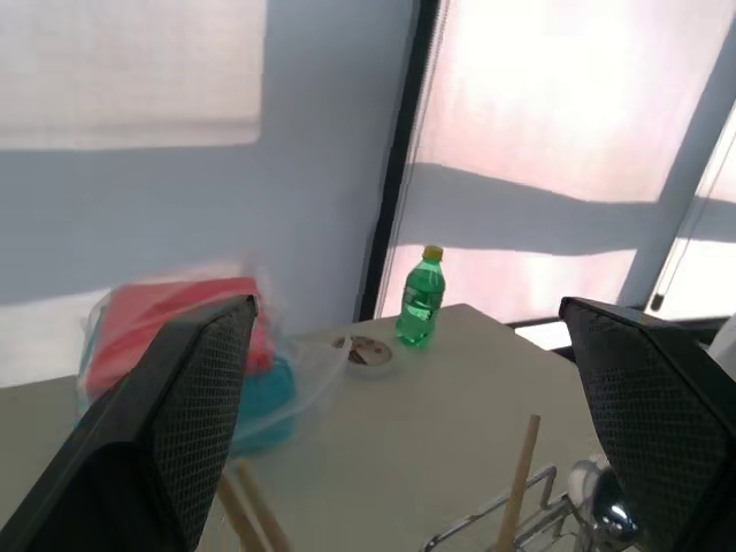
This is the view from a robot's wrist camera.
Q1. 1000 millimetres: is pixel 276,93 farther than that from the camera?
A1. no

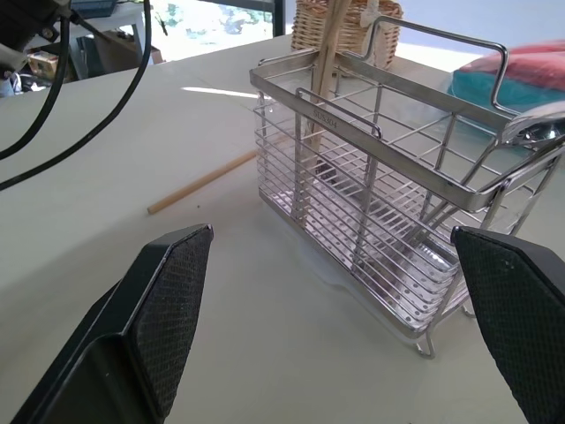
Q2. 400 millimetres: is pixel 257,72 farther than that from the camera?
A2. no

